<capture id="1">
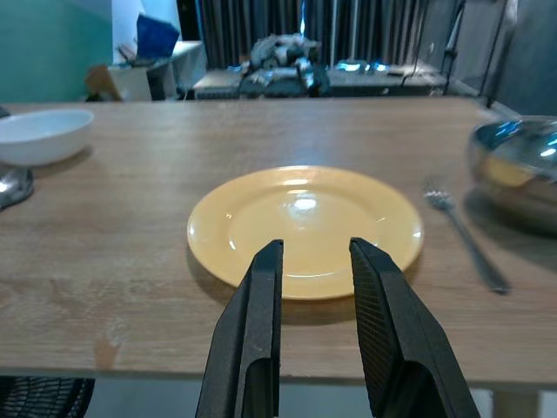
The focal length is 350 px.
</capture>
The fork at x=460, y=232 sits 31.9 cm from the camera.
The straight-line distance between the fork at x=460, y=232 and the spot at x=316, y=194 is 14.0 cm.
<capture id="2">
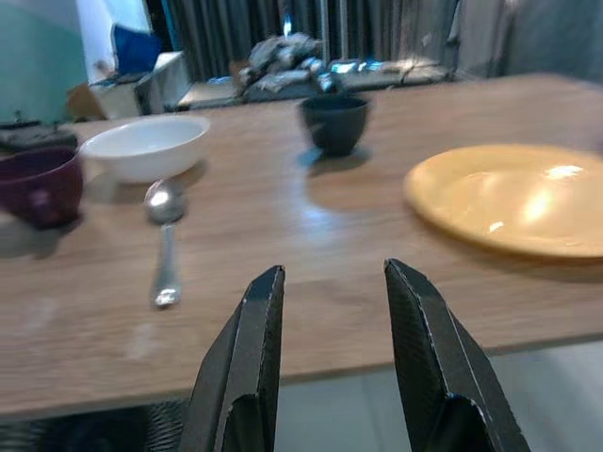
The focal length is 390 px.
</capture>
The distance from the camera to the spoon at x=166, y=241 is 34.6 cm.
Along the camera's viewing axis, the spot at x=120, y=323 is 26.2 cm out.
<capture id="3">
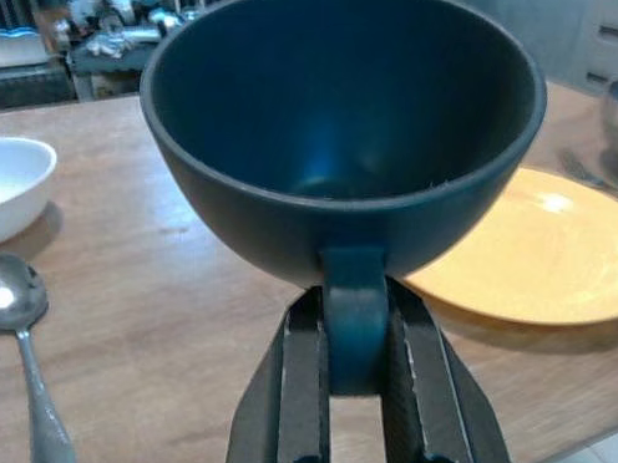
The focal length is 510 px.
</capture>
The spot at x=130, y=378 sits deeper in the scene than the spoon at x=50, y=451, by 3.7 cm.
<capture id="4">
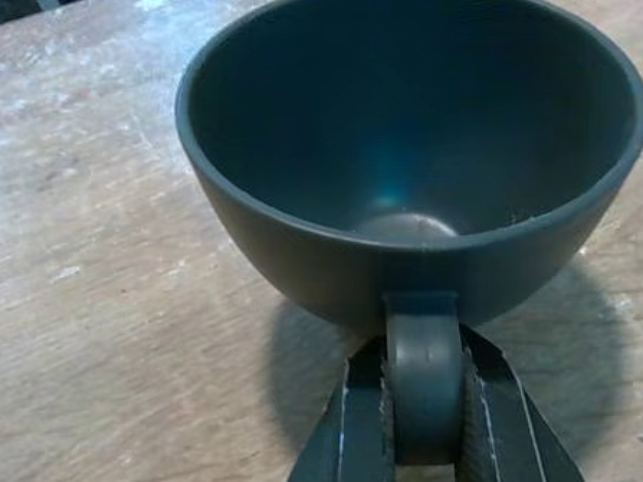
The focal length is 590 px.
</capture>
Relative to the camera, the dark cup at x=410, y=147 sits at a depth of 16.6 cm.
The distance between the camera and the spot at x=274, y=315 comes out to 16.5 cm.
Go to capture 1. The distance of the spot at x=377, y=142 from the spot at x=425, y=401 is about 49.5 cm.
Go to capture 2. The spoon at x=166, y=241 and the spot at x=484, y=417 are 32.5 cm apart.
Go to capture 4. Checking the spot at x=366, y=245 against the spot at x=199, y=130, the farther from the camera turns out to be the spot at x=199, y=130.
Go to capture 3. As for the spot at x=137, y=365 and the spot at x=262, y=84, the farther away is the spot at x=137, y=365.
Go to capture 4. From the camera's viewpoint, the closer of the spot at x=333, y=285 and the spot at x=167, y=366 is the spot at x=333, y=285.
